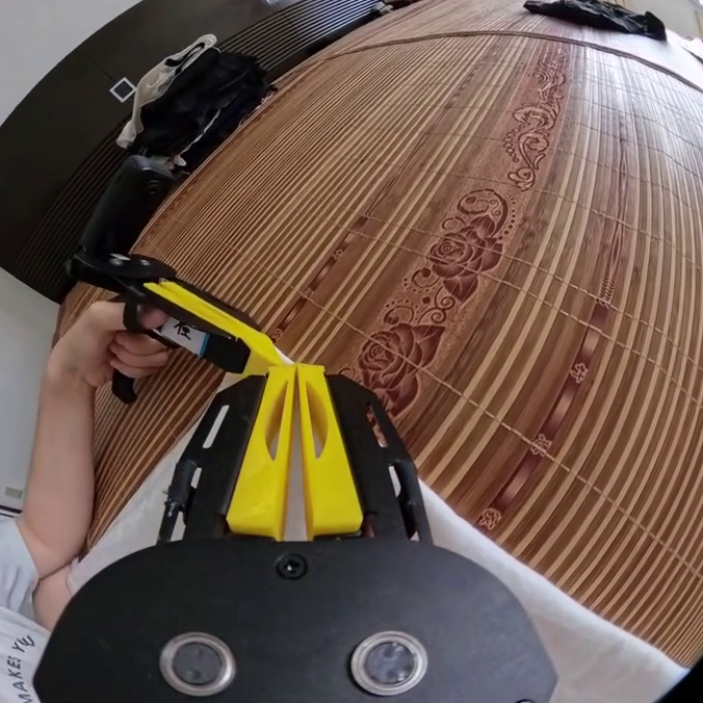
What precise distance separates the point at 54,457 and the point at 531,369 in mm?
467

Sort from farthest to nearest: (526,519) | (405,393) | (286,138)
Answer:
1. (286,138)
2. (405,393)
3. (526,519)

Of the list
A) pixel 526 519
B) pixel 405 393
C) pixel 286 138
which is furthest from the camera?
pixel 286 138

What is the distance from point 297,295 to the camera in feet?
0.902

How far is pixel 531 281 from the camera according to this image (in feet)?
0.616

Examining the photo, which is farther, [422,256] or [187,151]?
[187,151]

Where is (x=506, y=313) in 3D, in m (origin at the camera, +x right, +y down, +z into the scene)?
(0.107, -0.024, 0.188)

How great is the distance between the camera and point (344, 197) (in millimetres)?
309

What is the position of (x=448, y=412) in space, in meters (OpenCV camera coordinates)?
(0.061, 0.038, 0.180)

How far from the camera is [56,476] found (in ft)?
0.710

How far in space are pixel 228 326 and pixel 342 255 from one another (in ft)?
0.440

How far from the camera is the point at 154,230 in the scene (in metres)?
0.573

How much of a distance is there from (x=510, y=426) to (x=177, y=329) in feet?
0.744

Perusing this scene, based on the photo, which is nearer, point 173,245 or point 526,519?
point 526,519

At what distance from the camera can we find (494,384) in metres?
0.175

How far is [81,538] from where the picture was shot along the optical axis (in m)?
0.244

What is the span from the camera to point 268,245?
331 mm

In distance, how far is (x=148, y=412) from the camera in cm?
30.0

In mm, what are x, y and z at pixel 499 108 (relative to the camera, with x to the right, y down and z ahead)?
(198, -288, 265)

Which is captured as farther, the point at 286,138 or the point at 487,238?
the point at 286,138

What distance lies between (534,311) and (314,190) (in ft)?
0.959

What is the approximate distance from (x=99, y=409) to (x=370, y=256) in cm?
48.1

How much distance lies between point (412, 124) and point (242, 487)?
43.2 centimetres
